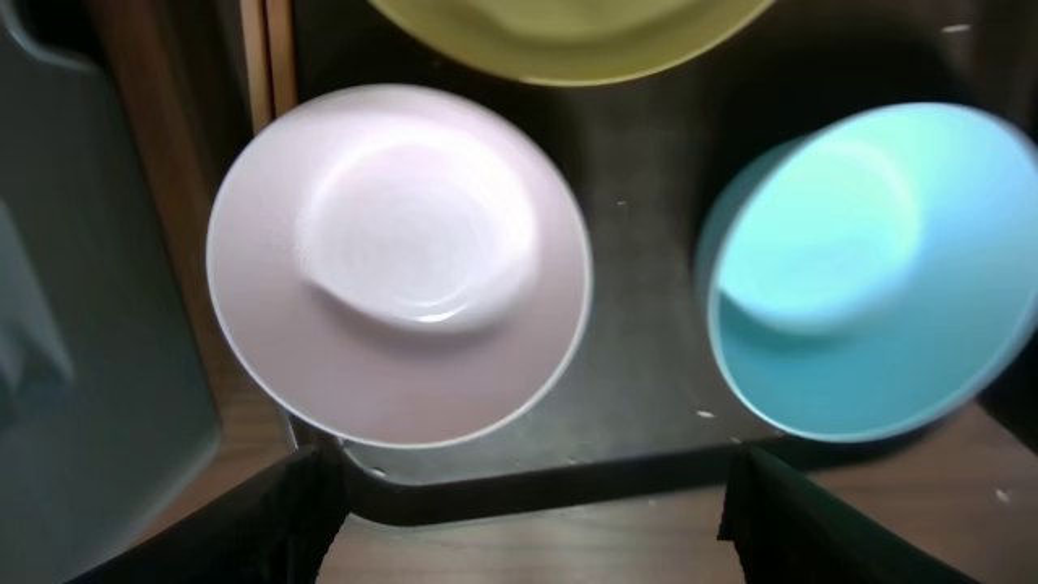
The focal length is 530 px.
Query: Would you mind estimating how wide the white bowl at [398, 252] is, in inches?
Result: 4.7 in.
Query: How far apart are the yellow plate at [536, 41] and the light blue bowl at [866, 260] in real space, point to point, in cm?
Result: 16.2 cm.
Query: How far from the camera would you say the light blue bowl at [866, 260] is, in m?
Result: 0.220 m.
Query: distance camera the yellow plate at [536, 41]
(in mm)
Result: 184 mm.
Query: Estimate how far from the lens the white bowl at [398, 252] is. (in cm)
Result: 20.7 cm.
